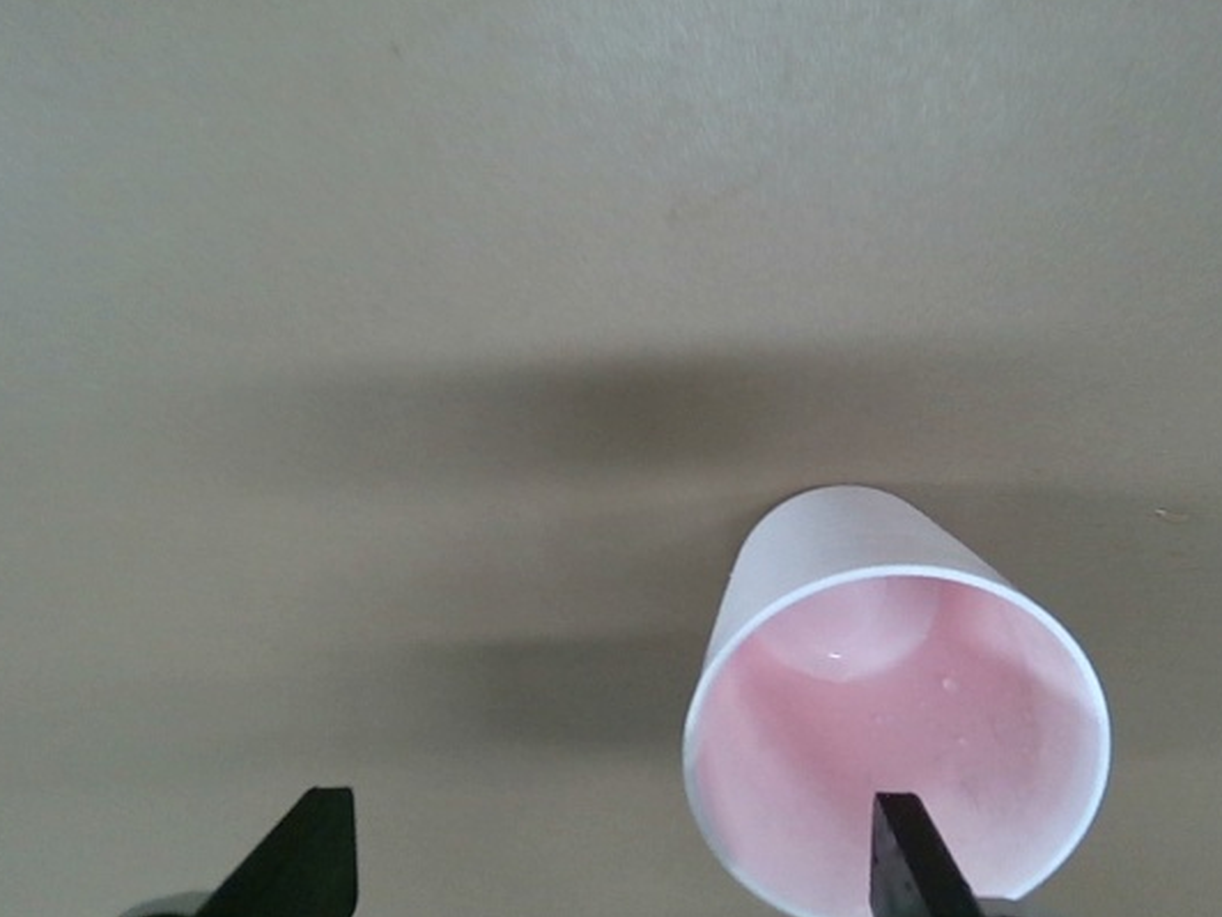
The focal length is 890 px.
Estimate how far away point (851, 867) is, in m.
0.178
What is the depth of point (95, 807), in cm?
26.8
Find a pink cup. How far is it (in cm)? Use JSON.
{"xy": [878, 663], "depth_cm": 23.6}
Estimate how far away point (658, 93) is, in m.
0.204
